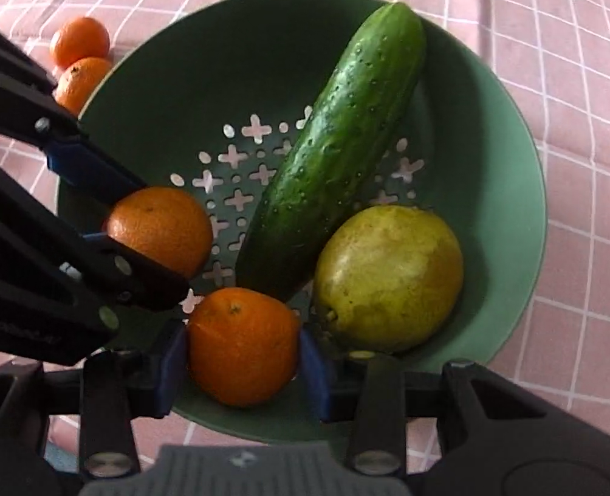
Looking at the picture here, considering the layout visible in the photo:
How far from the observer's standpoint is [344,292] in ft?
0.581

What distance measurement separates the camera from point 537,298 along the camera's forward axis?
228mm

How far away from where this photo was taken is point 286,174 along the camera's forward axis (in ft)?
0.644

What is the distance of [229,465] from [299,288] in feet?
0.531

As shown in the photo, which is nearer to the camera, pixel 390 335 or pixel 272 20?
pixel 390 335

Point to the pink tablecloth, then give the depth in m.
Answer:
(555, 16), 0.294 m

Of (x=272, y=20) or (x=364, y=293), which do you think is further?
(x=272, y=20)

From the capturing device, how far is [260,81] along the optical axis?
0.236 metres

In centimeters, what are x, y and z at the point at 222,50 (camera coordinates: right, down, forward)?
(-3.9, -9.9, 21.1)

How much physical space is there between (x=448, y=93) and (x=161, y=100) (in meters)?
0.140

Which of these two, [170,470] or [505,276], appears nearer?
[170,470]

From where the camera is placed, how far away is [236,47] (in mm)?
213

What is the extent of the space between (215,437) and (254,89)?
184 millimetres

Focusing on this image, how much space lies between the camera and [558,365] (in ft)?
0.710

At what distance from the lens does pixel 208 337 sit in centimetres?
13.6

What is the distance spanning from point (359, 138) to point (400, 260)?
0.054 meters

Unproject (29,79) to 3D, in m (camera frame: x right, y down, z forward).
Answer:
(-0.102, -0.063, 0.141)

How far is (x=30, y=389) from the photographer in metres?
0.072
